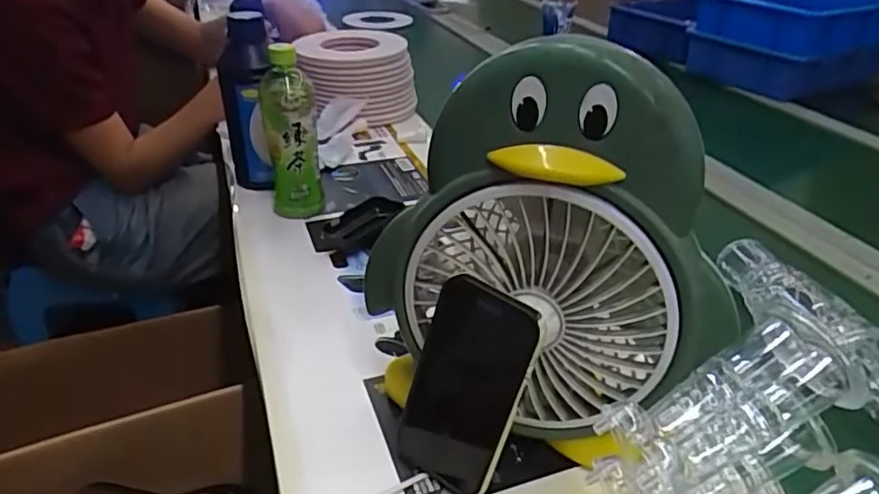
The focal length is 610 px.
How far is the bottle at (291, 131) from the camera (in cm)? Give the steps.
Edge pixels: (281, 42), (299, 218)
Real size ≈ 21.8 cm
Size in pixels = sqrt((299 - 281)^2 + (218 - 42)^2) = 177 px
Distance from the camera = focal length * real size / size in pixels = 610 * 21.8 / 177 = 75.1 cm
